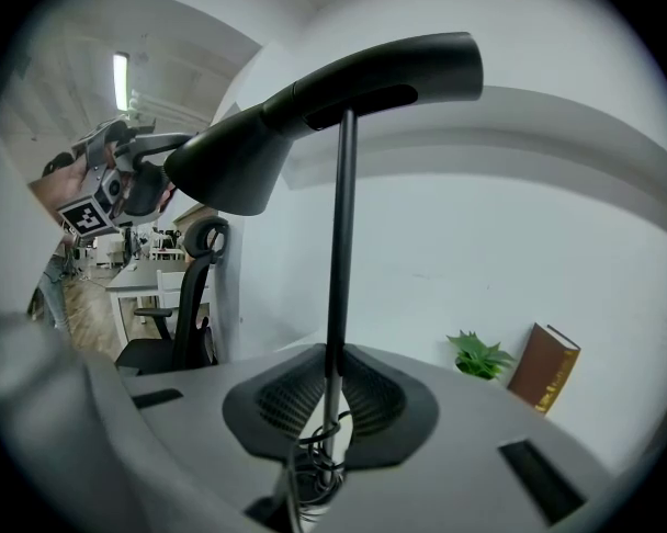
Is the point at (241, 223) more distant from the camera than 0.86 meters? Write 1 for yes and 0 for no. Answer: 0
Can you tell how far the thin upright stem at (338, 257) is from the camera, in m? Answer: 0.101
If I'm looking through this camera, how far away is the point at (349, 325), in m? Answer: 0.538
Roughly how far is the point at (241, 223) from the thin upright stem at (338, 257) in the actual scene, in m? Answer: 0.638
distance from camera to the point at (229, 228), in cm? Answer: 66.5
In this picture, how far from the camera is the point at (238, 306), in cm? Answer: 61.6
